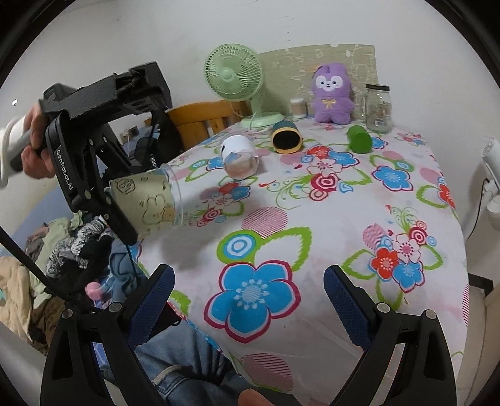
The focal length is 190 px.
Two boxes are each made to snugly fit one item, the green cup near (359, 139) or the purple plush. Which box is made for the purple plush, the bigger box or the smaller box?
the bigger box
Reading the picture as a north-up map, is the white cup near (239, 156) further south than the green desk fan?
yes
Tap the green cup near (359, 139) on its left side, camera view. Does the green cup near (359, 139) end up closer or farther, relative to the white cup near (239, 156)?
farther
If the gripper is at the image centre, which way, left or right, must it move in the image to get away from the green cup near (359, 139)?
left
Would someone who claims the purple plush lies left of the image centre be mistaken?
yes
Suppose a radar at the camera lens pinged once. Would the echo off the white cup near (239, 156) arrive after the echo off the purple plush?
no
